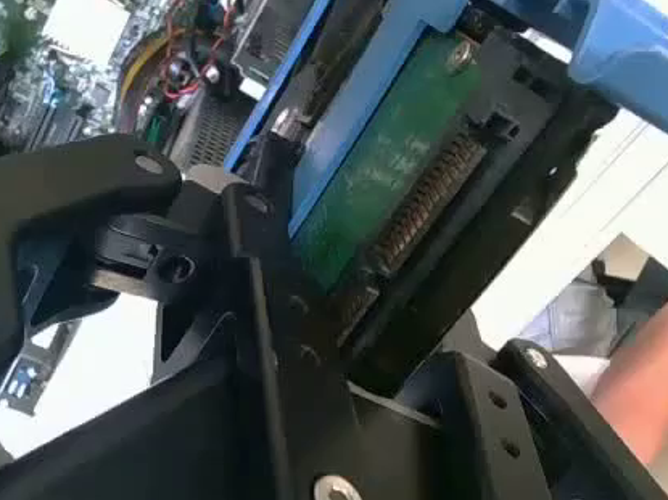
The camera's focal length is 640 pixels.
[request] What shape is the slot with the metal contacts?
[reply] It is a long, narrow rectangle.
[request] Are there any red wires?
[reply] Yes, at the upper left.
[request] So how far is pixel (560, 5) from the spot at (406, 179)? Tell me briefly.
[reply] Around 3.6 cm, point to point.
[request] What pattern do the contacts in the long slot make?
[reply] They form a row of narrow, evenly spaced ridges.
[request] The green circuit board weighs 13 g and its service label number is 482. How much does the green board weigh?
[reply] 13 g
